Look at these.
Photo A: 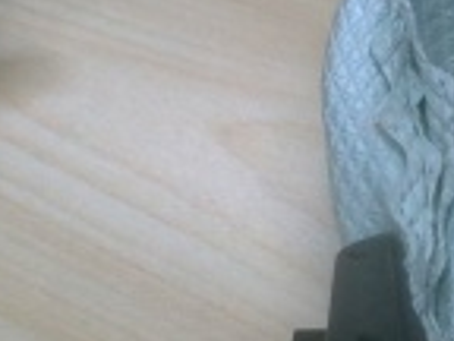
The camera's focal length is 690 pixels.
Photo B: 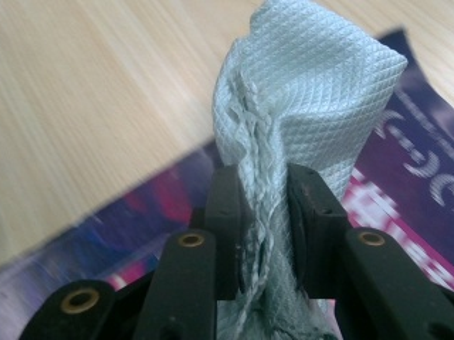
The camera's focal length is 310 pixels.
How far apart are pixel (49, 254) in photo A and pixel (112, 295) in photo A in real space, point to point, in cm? 1.6 cm
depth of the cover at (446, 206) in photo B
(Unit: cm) 11.6 cm
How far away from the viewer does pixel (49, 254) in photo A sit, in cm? 14.8 cm
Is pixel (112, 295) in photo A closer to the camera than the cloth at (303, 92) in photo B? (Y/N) N
